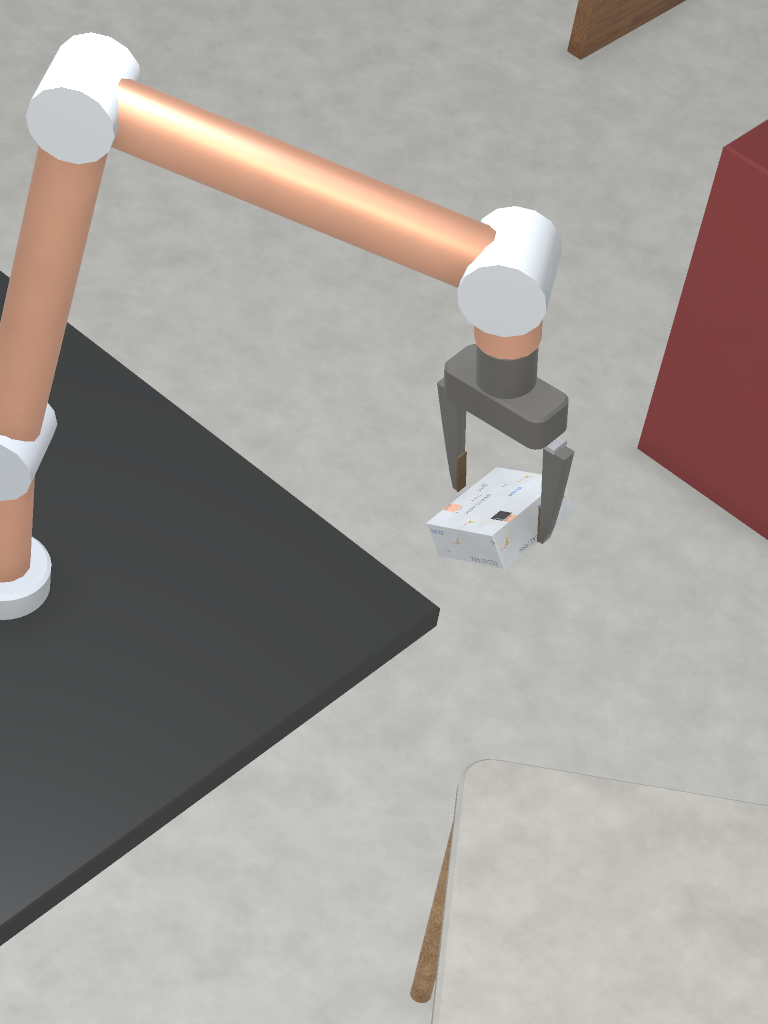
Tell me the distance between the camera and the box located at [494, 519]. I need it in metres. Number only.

2.20

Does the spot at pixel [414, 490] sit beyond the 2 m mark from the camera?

Yes.

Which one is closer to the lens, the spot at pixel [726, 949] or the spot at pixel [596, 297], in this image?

spot at pixel [726, 949]

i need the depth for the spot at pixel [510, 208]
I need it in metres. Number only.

2.04

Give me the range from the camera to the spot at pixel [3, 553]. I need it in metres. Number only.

2.37

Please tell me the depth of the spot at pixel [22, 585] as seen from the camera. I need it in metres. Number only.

2.40

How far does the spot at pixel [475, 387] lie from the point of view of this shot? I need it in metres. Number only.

2.12

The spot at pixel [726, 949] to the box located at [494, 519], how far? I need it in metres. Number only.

0.84

